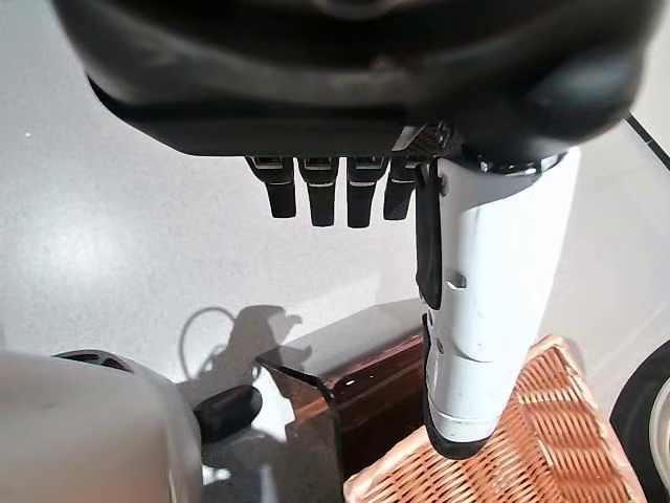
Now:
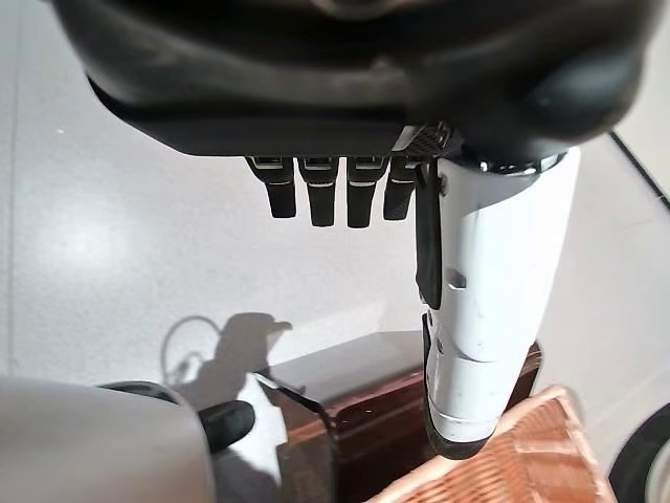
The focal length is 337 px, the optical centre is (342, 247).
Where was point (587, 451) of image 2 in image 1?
[588, 395]
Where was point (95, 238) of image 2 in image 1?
[78, 240]
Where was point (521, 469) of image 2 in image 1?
[525, 420]
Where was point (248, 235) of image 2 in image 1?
[235, 222]
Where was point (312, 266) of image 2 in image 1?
[303, 247]
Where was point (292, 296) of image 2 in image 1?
[286, 278]
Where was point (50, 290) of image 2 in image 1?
[39, 297]
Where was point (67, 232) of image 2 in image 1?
[48, 237]
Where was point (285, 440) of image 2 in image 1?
[293, 418]
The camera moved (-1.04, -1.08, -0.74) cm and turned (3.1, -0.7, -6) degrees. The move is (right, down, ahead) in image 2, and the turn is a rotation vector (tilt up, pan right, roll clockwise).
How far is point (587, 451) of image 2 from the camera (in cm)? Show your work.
In image 1: (588, 395)
Lens distortion: small
Without the rotation = (588, 395) rotated by (-3.1, 0.7, 6) degrees = (583, 445)
Parallax in y = 445 - 451 = -6 px, too small to triangulate
Estimated depth: about 31.9 cm
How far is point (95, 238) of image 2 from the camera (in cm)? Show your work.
In image 1: (78, 240)
Lens distortion: small
Without the rotation = (78, 240) rotated by (-3.1, 0.7, 6) degrees = (86, 231)
Parallax in x = 86 - 95 = -9 px, too small to triangulate
Estimated depth: about 57.5 cm
